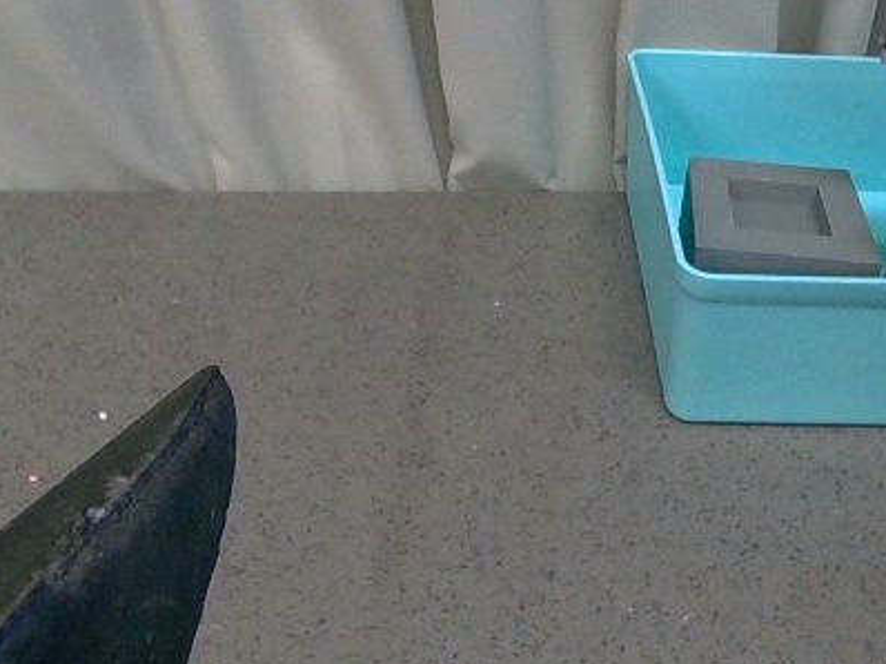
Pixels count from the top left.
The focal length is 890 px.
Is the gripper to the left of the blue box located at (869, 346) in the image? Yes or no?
yes
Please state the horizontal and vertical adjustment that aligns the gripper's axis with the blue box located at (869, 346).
right: 6.1 inches, then down: 7.3 inches
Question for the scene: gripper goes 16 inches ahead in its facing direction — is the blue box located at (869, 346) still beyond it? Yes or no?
no
